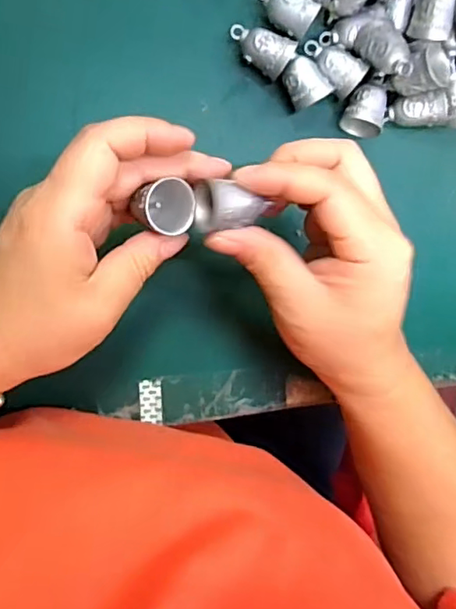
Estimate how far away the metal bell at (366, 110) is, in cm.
32.4
